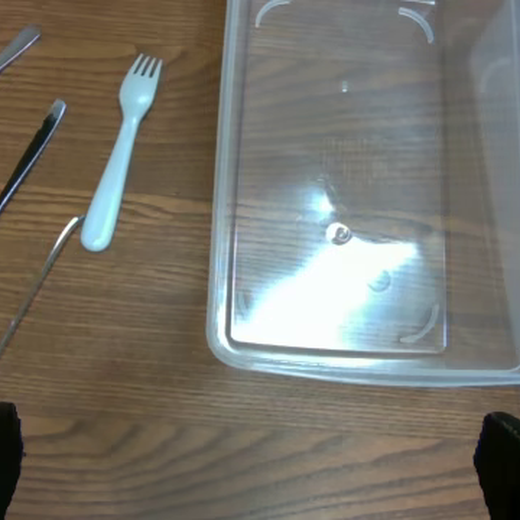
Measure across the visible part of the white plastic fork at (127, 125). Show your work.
True size ≈ 15.9 cm
Endpoints: (92, 251), (147, 56)
Apparent size = √((147 - 92)² + (251 - 56)²) = 203 px
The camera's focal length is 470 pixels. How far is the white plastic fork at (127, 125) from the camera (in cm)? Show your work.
Distance = focal length × true size / apparent size = 470 × 15.9 / 203 = 36.8 cm
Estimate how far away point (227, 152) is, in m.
0.357
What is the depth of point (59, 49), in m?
0.364
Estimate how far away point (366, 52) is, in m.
0.380
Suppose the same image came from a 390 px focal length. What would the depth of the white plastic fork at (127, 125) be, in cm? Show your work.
Distance = focal length × true size / apparent size = 390 × 15.9 / 203 = 30.5 cm
